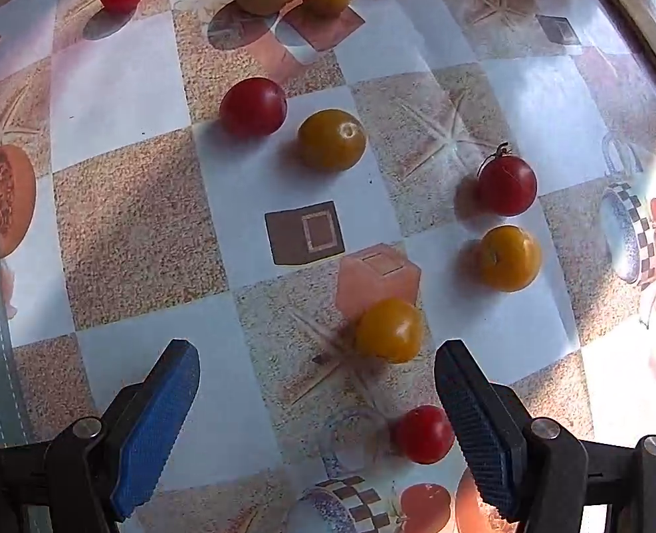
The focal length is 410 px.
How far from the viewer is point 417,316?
0.431ft

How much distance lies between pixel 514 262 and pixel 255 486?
12.0cm

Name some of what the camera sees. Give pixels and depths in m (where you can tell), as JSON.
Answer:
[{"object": "wooden stick", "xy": [645, 30]}, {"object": "yellow tomato", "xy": [389, 329], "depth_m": 0.127}, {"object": "red tomato", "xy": [422, 434], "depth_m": 0.124}]

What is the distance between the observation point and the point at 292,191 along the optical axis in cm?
14.7

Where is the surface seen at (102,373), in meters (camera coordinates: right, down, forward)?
(-0.083, 0.041, 0.132)

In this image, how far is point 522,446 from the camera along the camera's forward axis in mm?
67

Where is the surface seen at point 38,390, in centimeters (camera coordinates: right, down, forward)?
(-11.5, 5.2, 12.9)

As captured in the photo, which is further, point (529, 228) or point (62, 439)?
point (529, 228)

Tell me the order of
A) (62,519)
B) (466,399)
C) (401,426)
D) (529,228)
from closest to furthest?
(62,519), (466,399), (401,426), (529,228)

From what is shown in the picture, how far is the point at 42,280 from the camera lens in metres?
0.135

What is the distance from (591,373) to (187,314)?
0.166m

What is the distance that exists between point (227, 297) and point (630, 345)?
0.579 feet

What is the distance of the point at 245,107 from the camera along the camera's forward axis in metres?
0.132

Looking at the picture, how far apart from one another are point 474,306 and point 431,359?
0.083 ft

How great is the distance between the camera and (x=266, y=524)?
0.428ft

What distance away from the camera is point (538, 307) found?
14.8 centimetres

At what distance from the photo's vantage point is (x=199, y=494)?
130 mm

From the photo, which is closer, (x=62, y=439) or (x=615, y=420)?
(x=62, y=439)
